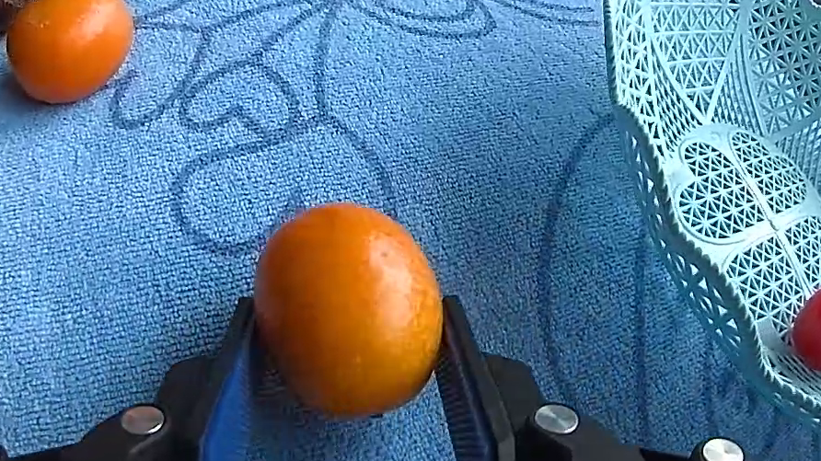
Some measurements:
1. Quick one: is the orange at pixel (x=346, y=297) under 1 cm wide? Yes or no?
No
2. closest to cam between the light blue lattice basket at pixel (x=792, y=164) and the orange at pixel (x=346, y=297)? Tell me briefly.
Going with the orange.
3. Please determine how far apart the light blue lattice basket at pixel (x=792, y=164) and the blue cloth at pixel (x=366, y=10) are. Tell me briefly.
~20.3 cm
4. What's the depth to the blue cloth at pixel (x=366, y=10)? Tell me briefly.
Around 20.7 cm.
